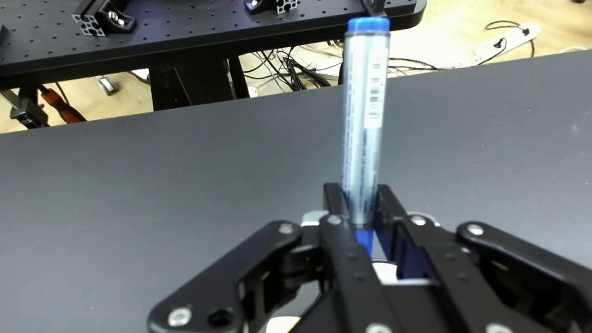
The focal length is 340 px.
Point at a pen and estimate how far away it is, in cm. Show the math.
Pixel: (365, 115)
Endpoints: (343, 133), (382, 135)
Span in the image = sqrt((382 - 343)^2 + (135 - 133)^2) = 39 px
Physical span: about 1.7 cm
Distance from the camera = focal length * physical span / span in the image = 340 * 1.7 / 39 = 14.8 cm
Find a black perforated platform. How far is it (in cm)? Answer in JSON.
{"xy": [184, 23], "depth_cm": 45.9}
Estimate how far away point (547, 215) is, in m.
0.335
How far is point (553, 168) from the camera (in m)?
0.363
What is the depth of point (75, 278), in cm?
32.2
